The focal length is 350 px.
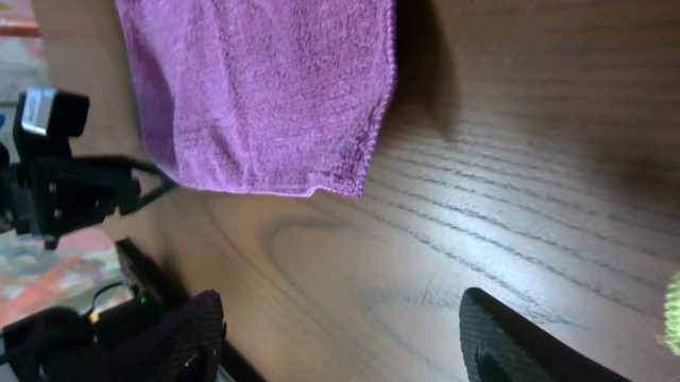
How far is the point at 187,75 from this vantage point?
272mm

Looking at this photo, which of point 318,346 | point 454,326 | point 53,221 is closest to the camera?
point 454,326

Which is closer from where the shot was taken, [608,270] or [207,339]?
[207,339]

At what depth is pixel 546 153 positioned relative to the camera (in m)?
0.12

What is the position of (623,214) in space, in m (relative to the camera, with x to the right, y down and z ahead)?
(0.088, 0.008, 0.105)

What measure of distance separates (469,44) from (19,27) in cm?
117.6

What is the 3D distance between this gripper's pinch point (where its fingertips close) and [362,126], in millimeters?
68

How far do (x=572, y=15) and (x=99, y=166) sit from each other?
0.39 meters

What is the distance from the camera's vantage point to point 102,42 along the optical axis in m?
0.43

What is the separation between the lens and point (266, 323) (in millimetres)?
298

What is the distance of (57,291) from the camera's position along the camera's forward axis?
1.12 metres

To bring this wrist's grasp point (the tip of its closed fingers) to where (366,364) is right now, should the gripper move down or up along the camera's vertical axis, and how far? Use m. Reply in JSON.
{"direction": "down", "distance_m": 0.075}

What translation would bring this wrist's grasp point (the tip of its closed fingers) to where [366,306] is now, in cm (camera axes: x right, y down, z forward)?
(1.7, 3.3, 10.6)

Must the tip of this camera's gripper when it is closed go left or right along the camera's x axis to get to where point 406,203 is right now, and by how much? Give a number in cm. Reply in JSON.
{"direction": "right", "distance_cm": 3.3}

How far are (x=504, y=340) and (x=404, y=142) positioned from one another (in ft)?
0.32

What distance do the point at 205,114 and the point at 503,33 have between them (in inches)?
8.82

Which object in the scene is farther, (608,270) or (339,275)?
(339,275)

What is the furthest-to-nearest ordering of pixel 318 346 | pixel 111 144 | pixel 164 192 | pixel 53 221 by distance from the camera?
1. pixel 111 144
2. pixel 164 192
3. pixel 53 221
4. pixel 318 346

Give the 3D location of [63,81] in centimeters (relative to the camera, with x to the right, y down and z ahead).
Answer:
(-53.6, -21.2, 66.9)

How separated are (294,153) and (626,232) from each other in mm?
156

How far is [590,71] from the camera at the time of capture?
0.10m

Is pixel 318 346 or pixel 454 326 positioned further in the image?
pixel 318 346

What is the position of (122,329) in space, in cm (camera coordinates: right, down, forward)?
(-26.5, 17.4, 42.3)

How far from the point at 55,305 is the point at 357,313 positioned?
4.381 ft

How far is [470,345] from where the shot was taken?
89mm

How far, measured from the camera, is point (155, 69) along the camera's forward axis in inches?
12.31

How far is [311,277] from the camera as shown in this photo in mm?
232
